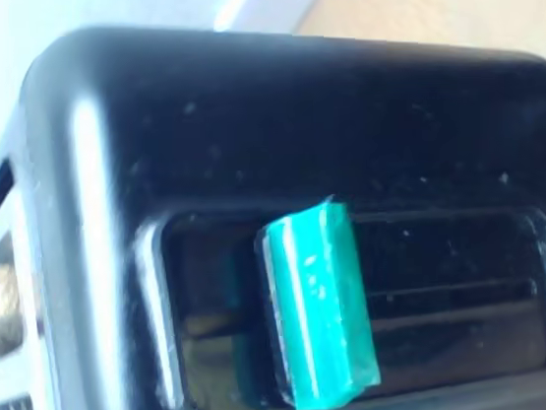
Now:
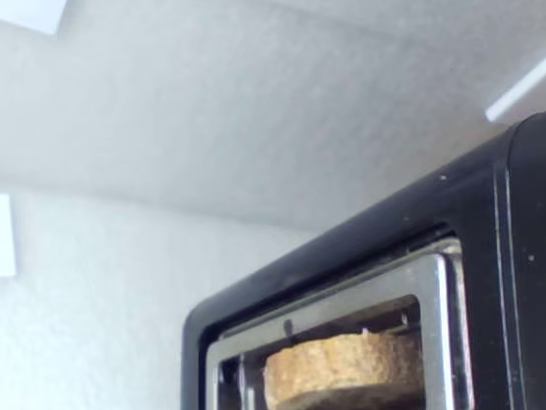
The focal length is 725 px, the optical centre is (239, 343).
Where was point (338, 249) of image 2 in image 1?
out of view
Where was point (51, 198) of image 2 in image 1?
out of view
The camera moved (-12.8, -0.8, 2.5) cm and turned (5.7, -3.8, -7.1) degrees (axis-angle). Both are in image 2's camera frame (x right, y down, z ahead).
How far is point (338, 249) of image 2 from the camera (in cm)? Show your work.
In image 1: out of view, so can't triangulate
Depth ~ 31.3 cm
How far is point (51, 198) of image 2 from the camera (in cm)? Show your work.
In image 1: out of view, so can't triangulate
Depth ~ 53.2 cm
